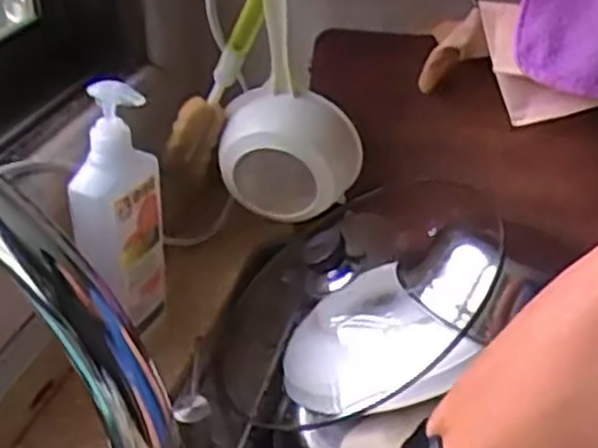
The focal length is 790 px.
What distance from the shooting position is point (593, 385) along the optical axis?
0.34m

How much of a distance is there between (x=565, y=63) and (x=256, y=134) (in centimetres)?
27.8

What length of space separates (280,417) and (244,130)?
0.27m

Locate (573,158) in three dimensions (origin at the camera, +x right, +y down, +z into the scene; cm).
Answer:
(26.4, -6.3, 75.4)

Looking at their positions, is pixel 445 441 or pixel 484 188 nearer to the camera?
pixel 445 441

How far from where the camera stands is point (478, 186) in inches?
30.07

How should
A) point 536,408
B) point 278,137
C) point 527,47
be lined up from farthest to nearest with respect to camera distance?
point 278,137 > point 527,47 > point 536,408

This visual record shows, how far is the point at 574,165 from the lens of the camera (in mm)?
754

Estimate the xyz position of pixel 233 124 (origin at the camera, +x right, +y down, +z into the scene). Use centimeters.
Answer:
(-6.2, -9.5, 75.1)

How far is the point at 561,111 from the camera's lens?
0.68 m

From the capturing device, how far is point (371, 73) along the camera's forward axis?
79.3 cm

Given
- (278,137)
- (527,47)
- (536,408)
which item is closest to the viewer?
(536,408)

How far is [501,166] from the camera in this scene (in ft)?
2.49

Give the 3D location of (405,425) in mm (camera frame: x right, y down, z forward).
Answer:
(86, 162, 638)

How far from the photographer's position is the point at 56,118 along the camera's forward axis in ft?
2.21

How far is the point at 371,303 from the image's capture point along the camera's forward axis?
2.506ft

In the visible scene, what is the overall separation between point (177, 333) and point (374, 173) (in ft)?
0.86

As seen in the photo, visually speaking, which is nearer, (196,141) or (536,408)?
(536,408)

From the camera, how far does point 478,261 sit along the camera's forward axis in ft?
2.19

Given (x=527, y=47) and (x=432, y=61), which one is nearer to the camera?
(x=527, y=47)

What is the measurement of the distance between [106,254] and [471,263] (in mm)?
302

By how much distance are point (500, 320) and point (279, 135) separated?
0.26 meters

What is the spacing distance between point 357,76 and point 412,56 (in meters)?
0.06
